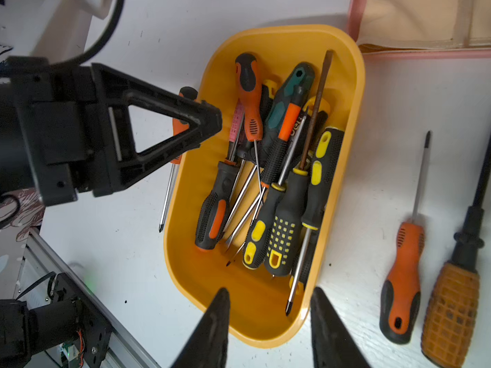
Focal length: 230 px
Which way should the wrist camera pan, left or right, to push the black-and-yellow screwdriver at (x=326, y=155) out of the image soonest?
Answer:
left
If I rotate the picture 270 degrees clockwise, is the gripper above or below the black-and-yellow screwdriver at (x=326, y=155)?
Answer:
below
